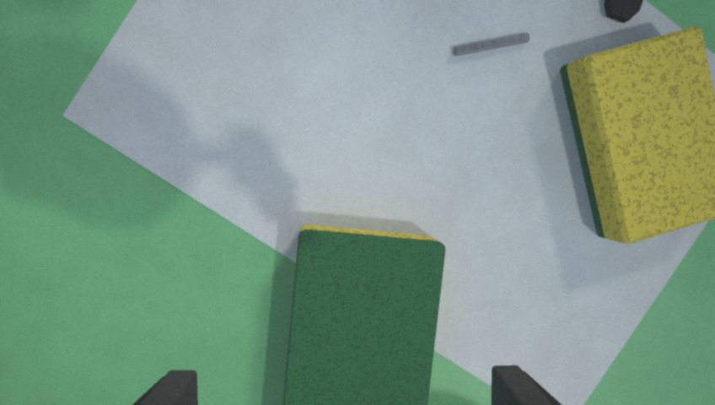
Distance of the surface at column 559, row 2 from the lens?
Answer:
24.4 cm
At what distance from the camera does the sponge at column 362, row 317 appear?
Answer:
22.2 cm
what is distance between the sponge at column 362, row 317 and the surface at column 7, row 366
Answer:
17.7 cm
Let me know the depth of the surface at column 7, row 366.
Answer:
23.5 cm
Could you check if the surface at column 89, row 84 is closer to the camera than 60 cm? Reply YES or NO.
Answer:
YES
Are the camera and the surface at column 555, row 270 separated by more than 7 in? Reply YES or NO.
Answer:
YES
